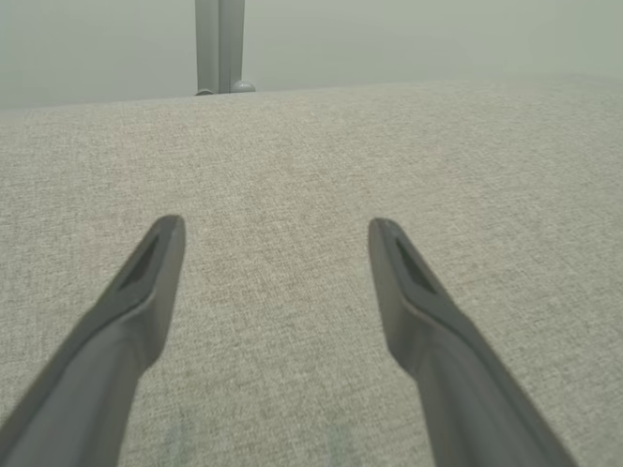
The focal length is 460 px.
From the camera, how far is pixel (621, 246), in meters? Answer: About 0.243 meters.
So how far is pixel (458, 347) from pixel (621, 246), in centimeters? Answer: Approximately 21.3 centimeters.
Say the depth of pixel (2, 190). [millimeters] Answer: Approximately 209 millimeters.
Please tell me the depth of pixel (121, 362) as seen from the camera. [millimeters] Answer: It's roughly 71 millimeters from the lens.
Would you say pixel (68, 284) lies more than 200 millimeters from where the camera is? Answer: nope
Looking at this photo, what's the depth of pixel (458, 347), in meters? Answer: 0.075 meters from the camera.
